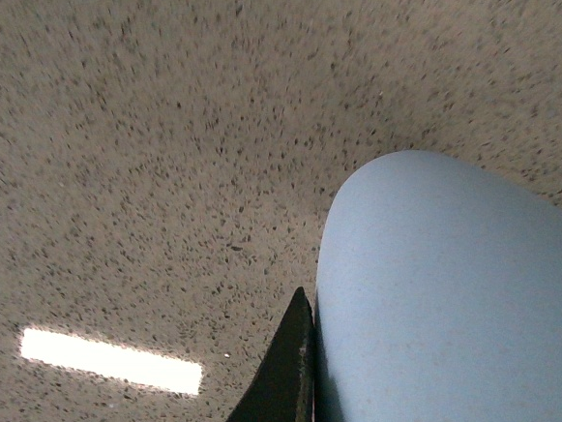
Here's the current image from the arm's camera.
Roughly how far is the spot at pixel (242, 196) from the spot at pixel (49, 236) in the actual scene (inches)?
4.0
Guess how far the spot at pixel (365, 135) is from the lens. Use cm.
17.8
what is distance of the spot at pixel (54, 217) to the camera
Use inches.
7.6
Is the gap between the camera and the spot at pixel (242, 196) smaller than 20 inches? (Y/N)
Y
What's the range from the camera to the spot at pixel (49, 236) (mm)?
193
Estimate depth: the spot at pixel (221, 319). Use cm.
18.7
